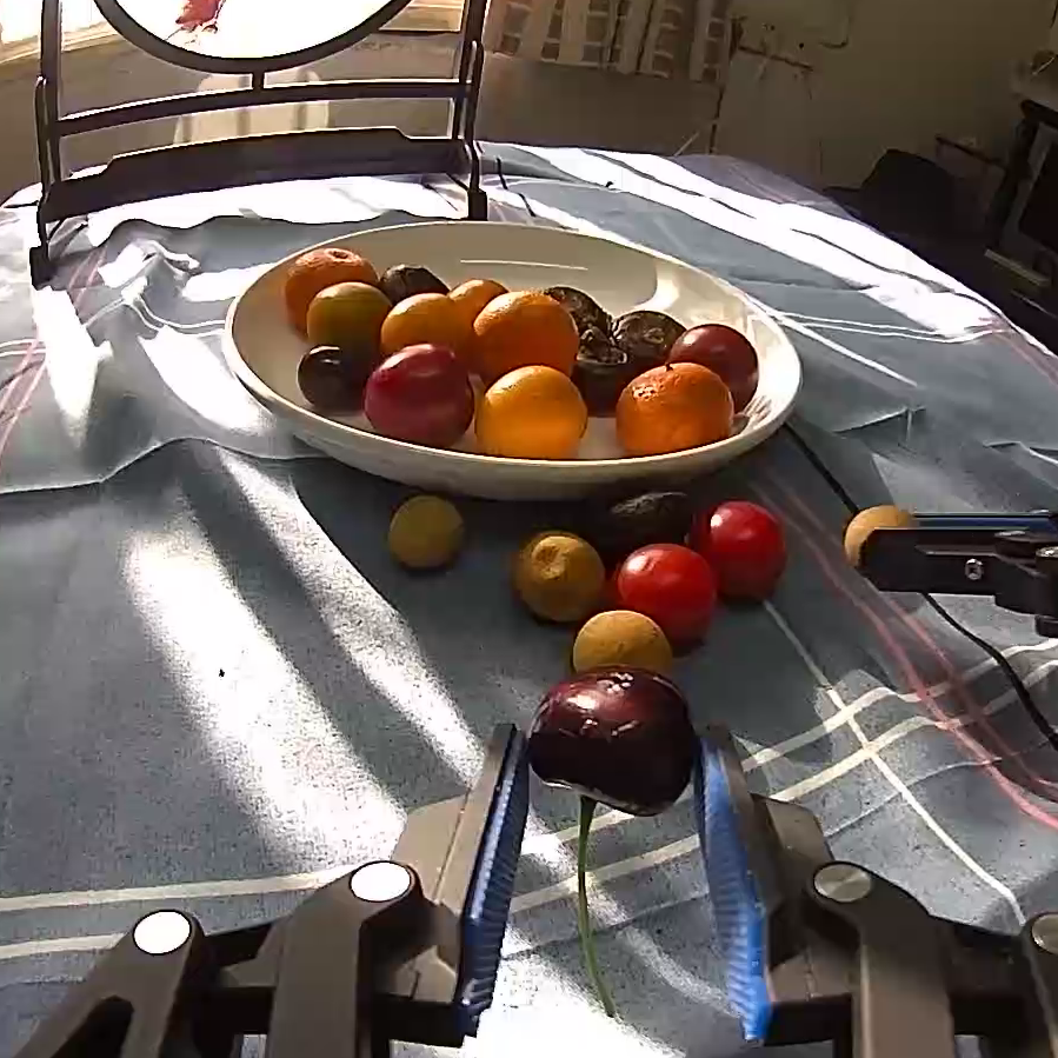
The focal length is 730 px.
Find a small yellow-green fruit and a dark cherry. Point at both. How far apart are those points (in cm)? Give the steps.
Small yellow-green fruit: at (428, 532), depth ≈ 21.8 cm
Dark cherry: at (612, 733), depth ≈ 11.5 cm
Offset across the image ≈ 6.7 cm
Depth offset = 21.8 − 11.5 = 10.3 cm
Straight-line distance = √(offset across the image² + depth offset²) = √(6.7² + 10.3²) = 12.3 cm
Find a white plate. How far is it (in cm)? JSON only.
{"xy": [625, 277], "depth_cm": 39.7}
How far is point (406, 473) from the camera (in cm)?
22.1
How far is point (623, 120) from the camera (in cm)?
113.3
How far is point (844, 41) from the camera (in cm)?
118.6
